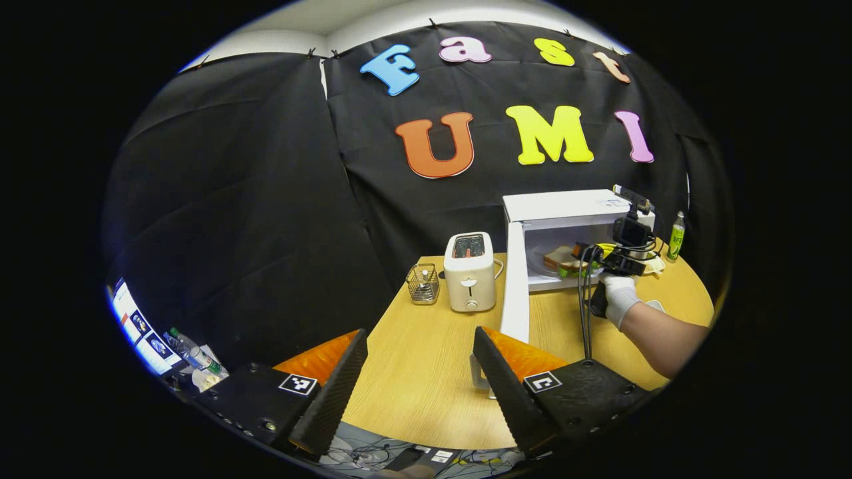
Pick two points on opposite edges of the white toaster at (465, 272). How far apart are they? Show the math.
Real size ≈ 11.2 cm
Opposite edges: (445, 275), (494, 270)
Size in pixels = √((494 − 445)² + (275 − 270)²) = 49 px
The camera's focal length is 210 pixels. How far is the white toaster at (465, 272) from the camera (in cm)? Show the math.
Depth = focal length × real size ÷ size in pixels = 210 × 11.2 ÷ 49 = 48.0 cm
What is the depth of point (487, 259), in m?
0.468
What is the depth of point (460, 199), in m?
0.809
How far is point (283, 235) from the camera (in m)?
0.615
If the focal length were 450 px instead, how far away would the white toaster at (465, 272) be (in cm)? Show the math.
Depth = focal length × real size ÷ size in pixels = 450 × 11.2 ÷ 49 = 102.9 cm
